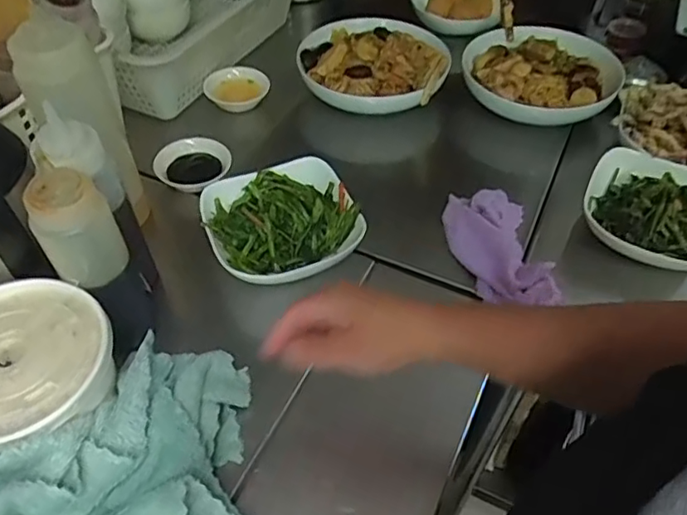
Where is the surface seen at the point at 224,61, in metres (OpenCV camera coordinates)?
(-0.188, -0.309, 0.919)

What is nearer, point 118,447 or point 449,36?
point 118,447

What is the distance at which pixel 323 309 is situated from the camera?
380 millimetres

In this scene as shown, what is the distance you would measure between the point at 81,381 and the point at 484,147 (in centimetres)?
57.6

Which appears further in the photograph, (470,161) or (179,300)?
(470,161)

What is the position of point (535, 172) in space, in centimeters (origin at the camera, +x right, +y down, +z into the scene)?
(25.4, -11.2, 77.3)

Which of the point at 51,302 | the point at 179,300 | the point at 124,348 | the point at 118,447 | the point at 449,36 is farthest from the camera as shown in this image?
the point at 449,36

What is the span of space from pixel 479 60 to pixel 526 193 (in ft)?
0.683

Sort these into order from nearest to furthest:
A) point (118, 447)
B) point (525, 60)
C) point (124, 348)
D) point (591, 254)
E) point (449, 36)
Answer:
point (118, 447)
point (124, 348)
point (591, 254)
point (525, 60)
point (449, 36)

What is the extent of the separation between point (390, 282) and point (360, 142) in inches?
10.66

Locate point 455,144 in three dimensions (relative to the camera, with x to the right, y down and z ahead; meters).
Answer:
(0.151, -0.152, 0.787)

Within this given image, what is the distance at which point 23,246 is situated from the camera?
443 millimetres

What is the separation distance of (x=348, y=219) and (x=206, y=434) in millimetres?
257

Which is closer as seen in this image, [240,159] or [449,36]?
[240,159]

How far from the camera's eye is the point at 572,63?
0.773m

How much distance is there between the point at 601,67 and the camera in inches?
30.11

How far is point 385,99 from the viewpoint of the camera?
2.428ft

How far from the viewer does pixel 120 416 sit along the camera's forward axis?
41.0 centimetres

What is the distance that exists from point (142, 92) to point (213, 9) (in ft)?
1.222

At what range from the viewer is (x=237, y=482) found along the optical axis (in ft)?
1.485

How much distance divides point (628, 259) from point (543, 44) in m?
0.361

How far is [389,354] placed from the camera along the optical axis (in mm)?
383

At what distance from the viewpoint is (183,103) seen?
30.27 inches
